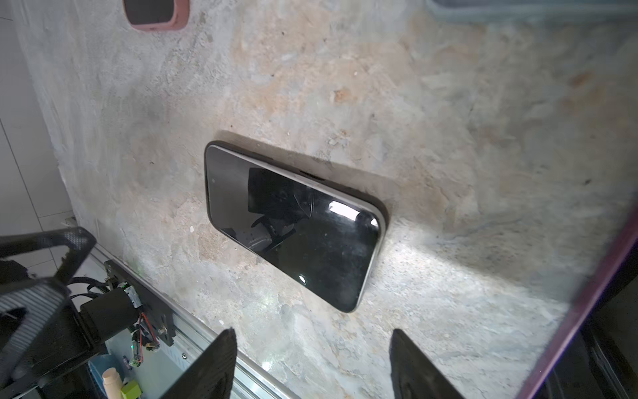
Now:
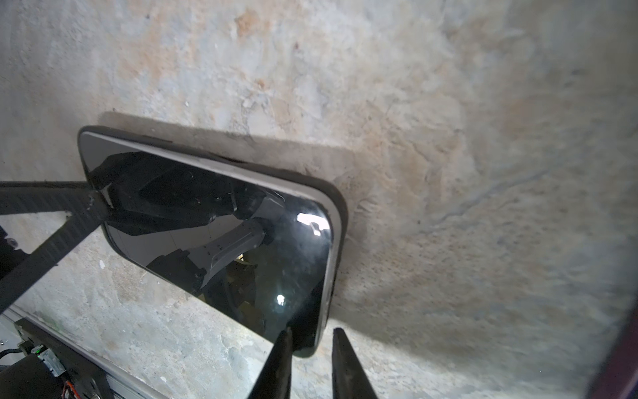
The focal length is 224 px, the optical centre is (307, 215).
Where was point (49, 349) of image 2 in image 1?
[131, 286]
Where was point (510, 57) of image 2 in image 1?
[506, 150]
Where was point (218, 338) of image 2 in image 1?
[275, 296]
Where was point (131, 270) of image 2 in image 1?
[216, 237]
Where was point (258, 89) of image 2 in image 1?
[342, 135]
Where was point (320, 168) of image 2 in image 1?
[375, 191]
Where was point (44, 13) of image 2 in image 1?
[195, 56]
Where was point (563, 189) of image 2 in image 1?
[530, 232]
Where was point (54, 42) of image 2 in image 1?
[197, 74]
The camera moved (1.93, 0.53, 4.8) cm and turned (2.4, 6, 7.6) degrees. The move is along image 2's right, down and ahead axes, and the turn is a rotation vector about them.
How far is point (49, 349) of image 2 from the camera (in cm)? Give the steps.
Match in image 1: (131, 286)
Lens distortion: small, but non-square pixels can throw off triangulation
Depth by eye ≈ 28.1 cm
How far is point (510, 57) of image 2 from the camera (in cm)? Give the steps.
Match in image 1: (506, 150)
Lens distortion: small, but non-square pixels can throw off triangulation
Depth by eye ≈ 5.7 cm
